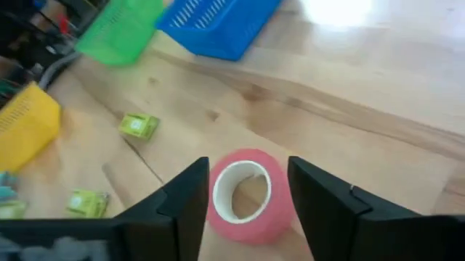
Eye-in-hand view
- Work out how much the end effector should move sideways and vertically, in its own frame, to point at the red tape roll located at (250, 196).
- right 0.4 centimetres, down 5.4 centimetres
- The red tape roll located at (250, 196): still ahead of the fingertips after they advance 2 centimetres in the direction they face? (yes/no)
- yes
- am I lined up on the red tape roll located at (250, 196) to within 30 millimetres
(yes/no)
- no
